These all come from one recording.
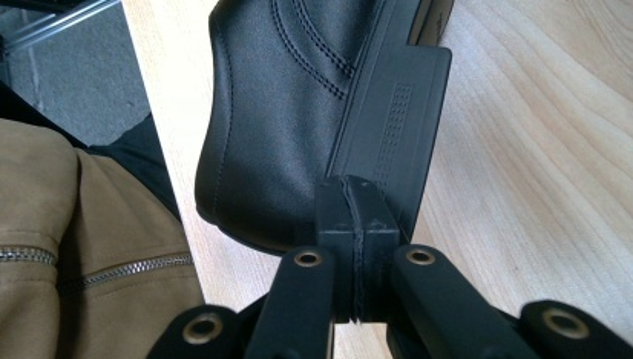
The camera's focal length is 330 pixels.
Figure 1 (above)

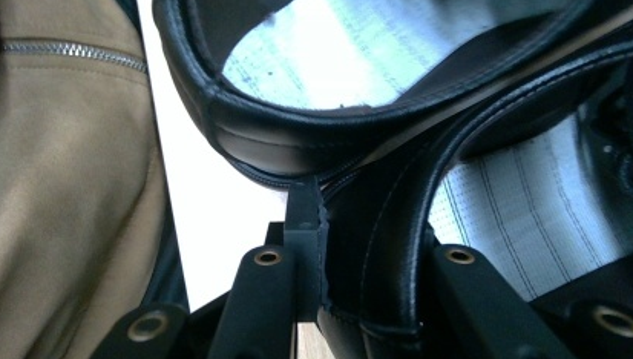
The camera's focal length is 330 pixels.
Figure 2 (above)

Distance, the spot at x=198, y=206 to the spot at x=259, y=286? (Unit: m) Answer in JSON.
{"value_m": 0.11}
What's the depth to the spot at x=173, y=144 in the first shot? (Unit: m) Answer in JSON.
{"value_m": 0.22}
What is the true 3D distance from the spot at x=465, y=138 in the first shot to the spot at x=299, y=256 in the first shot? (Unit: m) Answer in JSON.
{"value_m": 0.14}
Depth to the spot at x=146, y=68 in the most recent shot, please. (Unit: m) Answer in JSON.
{"value_m": 0.20}
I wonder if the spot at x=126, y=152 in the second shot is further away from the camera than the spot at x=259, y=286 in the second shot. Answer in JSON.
{"value": true}
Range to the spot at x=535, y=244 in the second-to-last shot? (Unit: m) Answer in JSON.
{"value_m": 0.16}
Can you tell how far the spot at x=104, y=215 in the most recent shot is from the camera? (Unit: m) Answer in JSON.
{"value_m": 0.19}
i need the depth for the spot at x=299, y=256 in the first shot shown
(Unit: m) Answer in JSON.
{"value_m": 0.07}
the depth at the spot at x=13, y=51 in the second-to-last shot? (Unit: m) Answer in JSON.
{"value_m": 1.11}
